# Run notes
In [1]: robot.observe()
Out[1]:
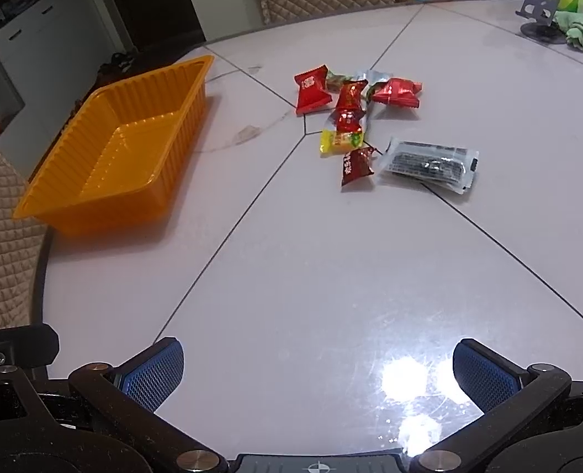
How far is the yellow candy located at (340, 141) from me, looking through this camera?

Approximately 42.5 cm.

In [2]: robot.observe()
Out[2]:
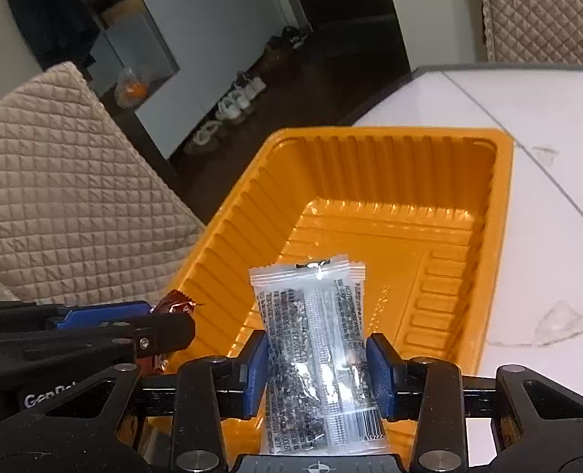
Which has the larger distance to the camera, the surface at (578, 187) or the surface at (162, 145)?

The surface at (162, 145).

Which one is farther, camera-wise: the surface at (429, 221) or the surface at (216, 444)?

The surface at (429, 221).

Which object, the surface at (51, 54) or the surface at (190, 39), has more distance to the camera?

The surface at (190, 39).

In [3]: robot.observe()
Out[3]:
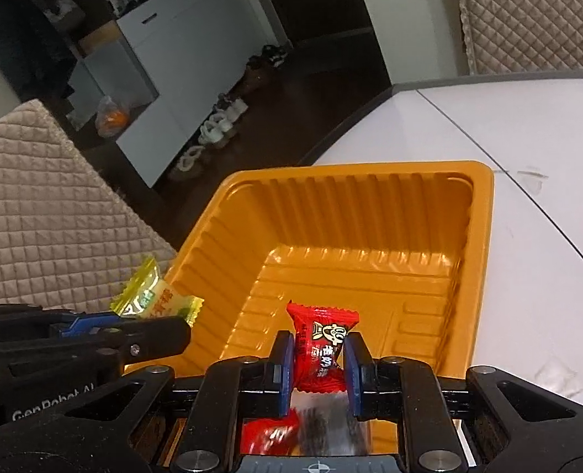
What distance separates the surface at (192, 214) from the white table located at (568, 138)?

Approximately 173.2 cm.

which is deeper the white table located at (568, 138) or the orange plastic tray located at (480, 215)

The white table.

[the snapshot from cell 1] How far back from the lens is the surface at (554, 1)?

Approximately 46.2 cm.

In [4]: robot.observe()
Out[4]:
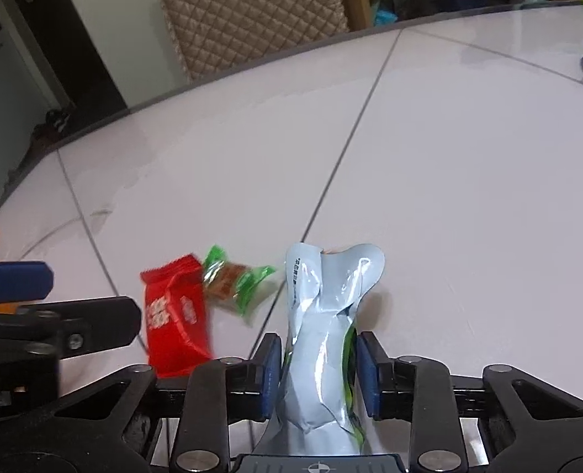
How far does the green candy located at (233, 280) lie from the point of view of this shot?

Approximately 21.6 cm.

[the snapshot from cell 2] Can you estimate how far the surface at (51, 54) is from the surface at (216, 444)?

Approximately 219.1 cm.

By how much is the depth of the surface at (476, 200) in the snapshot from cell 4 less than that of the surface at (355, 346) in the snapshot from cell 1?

6.6 cm.

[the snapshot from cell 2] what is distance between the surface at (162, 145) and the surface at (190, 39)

Approximately 64.2 cm.

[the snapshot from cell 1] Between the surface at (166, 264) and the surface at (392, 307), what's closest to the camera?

The surface at (392, 307).

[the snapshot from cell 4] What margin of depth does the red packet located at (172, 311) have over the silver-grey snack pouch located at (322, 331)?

Approximately 5.8 cm.

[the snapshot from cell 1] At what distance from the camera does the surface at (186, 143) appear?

Approximately 48.6 cm.

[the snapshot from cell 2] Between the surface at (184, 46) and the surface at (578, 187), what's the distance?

Approximately 221.3 cm.

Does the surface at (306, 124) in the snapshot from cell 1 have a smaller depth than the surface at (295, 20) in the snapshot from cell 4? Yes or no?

Yes.

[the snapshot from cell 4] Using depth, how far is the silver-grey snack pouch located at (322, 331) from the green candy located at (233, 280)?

Approximately 9.0 cm.

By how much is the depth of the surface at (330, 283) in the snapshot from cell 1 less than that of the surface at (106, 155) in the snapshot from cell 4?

6.4 cm.

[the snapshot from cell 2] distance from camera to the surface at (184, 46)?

Approximately 206.8 cm.

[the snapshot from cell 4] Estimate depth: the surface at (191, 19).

Approximately 89.1 cm.

